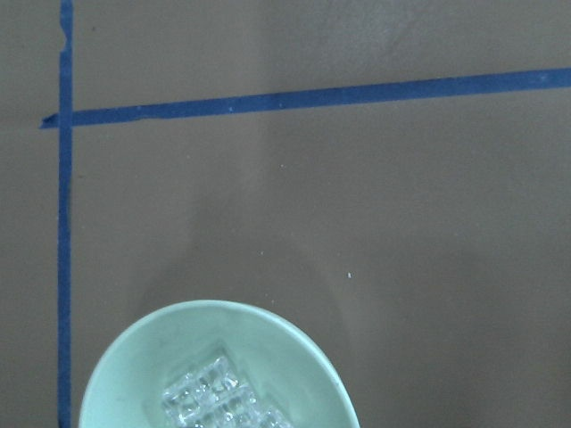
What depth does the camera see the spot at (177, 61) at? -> 25.6 cm.
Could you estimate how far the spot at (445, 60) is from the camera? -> 22.5 cm.
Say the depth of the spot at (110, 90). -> 26.5 cm.
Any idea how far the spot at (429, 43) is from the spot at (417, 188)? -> 8.0 cm.
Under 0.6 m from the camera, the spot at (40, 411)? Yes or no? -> Yes.
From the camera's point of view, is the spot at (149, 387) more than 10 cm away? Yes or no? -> Yes.
